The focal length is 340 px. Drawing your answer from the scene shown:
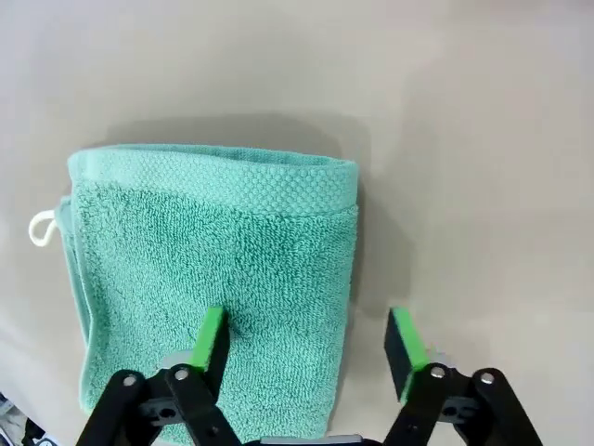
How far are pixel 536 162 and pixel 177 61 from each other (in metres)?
0.177

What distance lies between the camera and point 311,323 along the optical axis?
130 mm

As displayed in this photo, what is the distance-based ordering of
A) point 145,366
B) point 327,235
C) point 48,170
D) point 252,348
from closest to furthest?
point 327,235, point 252,348, point 145,366, point 48,170

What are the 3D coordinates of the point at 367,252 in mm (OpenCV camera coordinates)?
(32, 10, 152)

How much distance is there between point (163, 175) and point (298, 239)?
60 mm

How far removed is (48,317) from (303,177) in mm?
283

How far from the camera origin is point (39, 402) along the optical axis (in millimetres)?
327

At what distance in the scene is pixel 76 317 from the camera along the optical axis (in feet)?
0.740

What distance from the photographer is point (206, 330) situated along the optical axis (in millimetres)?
120

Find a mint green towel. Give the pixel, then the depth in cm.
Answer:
(214,280), 13.4 cm

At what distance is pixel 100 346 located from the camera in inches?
6.60

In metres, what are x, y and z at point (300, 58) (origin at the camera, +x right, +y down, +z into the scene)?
(0.001, -0.075, 0.134)

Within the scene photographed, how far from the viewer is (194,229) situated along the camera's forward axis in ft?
0.428

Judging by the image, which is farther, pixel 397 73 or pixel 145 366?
pixel 145 366

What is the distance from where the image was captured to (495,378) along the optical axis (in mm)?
85

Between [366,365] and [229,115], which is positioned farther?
[366,365]

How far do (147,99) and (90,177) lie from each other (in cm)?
5.1

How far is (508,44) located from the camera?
0.359ft
